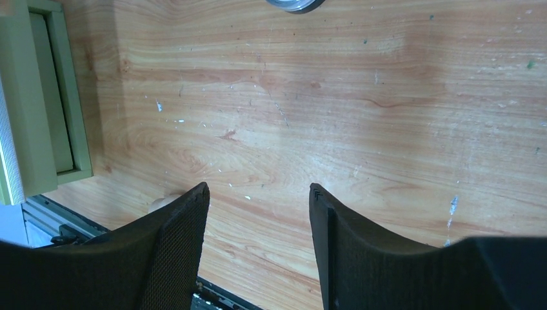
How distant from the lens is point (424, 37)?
19.6 cm

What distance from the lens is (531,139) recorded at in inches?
6.98

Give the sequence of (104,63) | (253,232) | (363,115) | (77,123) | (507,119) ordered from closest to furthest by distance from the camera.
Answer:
(507,119) < (363,115) < (253,232) < (104,63) < (77,123)

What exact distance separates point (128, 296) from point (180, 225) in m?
0.037

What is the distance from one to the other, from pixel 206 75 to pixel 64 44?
292 millimetres

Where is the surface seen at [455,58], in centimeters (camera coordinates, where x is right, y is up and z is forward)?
(12.7, 6.5, 18.9)

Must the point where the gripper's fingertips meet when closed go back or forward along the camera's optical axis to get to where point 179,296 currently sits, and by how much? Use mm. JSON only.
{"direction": "back", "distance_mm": 51}

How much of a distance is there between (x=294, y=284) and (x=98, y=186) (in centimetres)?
37.6

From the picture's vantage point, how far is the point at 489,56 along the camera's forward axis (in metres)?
0.180

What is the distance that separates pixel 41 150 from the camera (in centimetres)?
34.8

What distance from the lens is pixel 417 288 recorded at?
0.153 feet

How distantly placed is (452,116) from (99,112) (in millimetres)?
462

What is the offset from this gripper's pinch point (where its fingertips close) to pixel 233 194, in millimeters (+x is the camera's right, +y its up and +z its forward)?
(-36, -27, 168)

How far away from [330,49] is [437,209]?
6.03 inches

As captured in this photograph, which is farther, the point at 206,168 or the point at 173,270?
the point at 206,168

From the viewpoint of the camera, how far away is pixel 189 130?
0.335 metres

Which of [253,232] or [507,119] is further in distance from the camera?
[253,232]

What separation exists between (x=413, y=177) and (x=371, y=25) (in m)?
0.123

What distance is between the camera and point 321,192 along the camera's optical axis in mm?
126

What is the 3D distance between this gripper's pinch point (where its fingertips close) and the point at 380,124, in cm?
12.7

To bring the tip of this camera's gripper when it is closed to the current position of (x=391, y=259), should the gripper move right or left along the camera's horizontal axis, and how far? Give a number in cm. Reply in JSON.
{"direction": "right", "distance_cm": 2.7}

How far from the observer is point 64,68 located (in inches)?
16.91

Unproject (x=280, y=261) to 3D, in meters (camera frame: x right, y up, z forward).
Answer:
(0.011, -0.117, 0.301)

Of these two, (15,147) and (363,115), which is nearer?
(363,115)

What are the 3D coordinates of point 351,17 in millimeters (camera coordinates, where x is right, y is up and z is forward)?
(64, 107, 218)

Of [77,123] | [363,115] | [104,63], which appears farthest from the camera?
[77,123]

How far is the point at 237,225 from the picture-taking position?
1.061 ft
